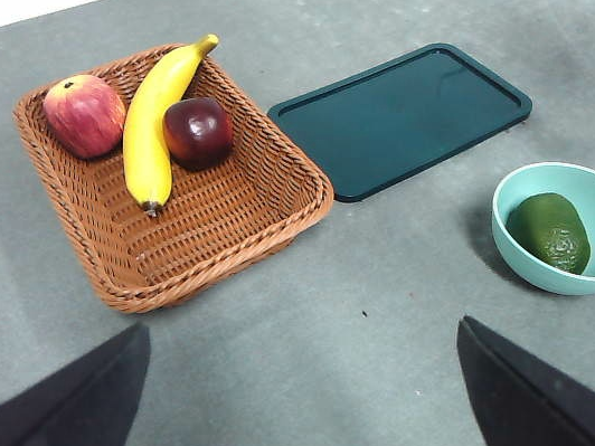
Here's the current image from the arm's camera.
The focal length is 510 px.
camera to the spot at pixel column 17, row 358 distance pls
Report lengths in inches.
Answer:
15.5 inches
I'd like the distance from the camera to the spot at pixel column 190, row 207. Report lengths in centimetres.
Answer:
47.3 centimetres
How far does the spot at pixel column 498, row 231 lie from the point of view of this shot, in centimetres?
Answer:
41.7 centimetres
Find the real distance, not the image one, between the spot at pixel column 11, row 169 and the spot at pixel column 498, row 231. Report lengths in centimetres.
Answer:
47.5 centimetres
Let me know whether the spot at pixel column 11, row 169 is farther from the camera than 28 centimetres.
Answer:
yes
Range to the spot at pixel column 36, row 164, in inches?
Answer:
17.3 inches
